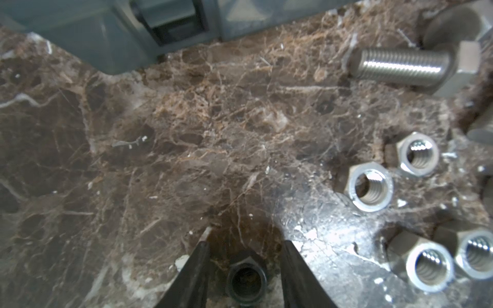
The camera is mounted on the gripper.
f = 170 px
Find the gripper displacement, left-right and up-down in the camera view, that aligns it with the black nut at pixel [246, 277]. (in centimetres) I'd say 0.1 cm to the right and 1.4 cm down.
